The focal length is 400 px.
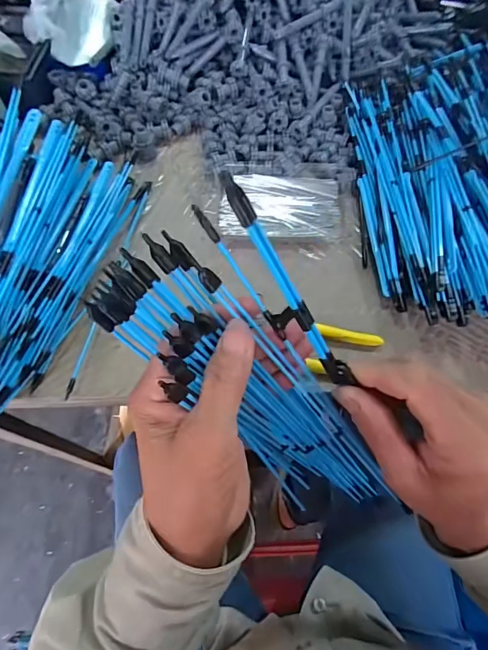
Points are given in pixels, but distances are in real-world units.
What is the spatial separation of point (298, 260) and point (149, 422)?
10.89 inches

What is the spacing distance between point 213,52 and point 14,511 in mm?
1107

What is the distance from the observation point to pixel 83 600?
214mm

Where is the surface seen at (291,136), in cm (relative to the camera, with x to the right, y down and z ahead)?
(5.5, -22.1, 47.4)

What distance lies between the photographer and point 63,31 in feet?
1.63

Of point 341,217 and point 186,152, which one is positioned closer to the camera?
point 341,217

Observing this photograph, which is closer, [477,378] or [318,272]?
[477,378]

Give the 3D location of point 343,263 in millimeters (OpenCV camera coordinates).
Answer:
(103, -64, 421)

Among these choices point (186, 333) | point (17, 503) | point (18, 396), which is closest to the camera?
point (186, 333)

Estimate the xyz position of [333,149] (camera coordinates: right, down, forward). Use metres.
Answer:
(0.105, -0.205, 0.471)

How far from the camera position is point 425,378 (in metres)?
0.19

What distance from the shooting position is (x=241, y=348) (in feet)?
0.64

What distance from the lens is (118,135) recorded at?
483mm

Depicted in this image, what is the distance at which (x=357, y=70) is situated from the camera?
0.50m

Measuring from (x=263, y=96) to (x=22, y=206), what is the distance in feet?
0.96

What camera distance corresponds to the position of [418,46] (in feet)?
1.71

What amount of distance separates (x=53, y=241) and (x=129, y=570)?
1.008ft

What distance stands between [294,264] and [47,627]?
341 millimetres

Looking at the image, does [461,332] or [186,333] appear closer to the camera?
[186,333]

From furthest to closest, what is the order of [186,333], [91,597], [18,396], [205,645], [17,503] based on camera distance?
[17,503], [205,645], [18,396], [91,597], [186,333]

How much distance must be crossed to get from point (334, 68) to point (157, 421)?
498 millimetres

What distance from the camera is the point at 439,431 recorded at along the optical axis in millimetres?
190

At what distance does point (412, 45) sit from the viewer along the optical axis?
52.0cm
